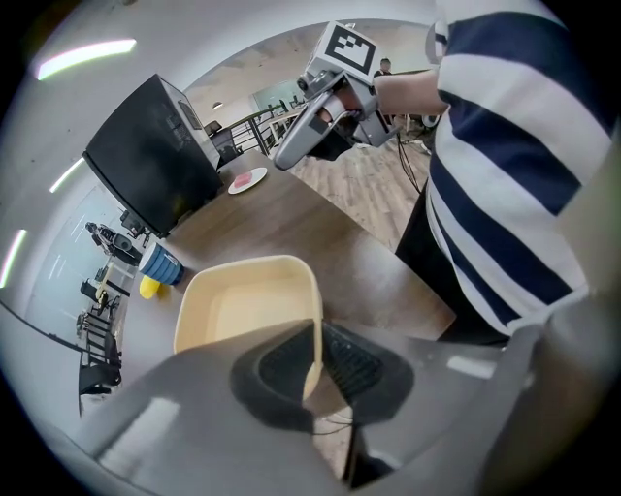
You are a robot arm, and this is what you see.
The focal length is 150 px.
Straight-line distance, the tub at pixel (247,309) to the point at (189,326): eight centimetres.
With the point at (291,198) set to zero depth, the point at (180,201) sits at ten centimetres.
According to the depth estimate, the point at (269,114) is two hundred seventy-one centimetres from the camera.
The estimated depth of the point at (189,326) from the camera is thirteen centimetres.
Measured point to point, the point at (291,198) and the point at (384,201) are one hundred thirty-six centimetres apart.
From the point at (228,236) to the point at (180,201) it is thirty-seven centimetres.
